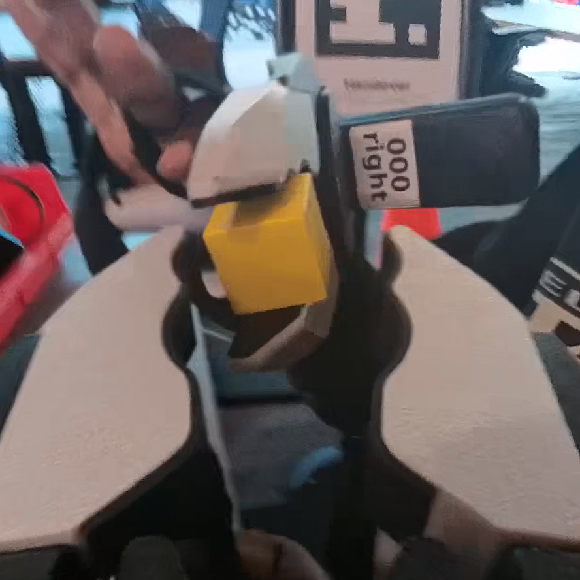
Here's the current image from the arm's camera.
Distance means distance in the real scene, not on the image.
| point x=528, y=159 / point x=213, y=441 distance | 0.267 meters |
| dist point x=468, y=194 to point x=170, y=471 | 0.193 meters |
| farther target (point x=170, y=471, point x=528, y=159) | Point x=528, y=159 |
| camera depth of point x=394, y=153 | 0.234 meters |
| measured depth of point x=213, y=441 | 0.366 meters |
